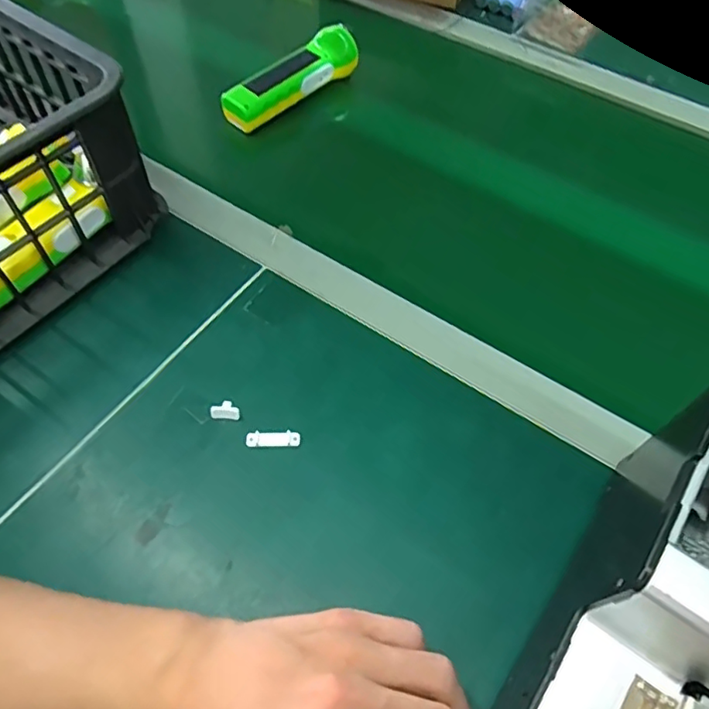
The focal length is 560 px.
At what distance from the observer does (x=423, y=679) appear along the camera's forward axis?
0.879 feet

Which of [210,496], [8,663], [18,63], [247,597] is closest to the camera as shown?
[8,663]

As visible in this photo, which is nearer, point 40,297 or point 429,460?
point 429,460

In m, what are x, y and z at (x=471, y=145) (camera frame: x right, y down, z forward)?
(0.216, -0.385, 1.035)

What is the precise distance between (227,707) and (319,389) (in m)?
0.22

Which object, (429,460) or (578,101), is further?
(578,101)

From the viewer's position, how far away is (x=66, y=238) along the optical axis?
450mm

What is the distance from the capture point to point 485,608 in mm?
348

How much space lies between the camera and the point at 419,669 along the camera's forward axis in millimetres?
270

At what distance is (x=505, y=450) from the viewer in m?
0.40

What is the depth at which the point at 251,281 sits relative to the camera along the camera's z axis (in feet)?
1.55

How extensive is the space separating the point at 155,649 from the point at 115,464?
5.51 inches

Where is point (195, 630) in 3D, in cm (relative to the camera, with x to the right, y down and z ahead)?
(-8.4, 14.6, 29.9)

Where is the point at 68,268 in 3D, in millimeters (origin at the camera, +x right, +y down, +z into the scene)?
(-234, -70, 460)

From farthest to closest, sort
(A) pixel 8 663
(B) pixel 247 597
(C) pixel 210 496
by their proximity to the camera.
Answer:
(C) pixel 210 496
(B) pixel 247 597
(A) pixel 8 663

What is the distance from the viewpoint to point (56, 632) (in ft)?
0.95

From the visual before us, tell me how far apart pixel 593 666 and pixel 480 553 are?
8.7 centimetres

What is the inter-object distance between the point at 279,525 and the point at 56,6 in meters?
0.91

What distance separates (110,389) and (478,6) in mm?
714

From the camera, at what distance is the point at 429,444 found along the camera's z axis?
15.99 inches

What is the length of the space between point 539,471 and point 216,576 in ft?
0.73

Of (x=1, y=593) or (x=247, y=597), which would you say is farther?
(x=247, y=597)

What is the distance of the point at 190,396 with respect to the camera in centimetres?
41.6
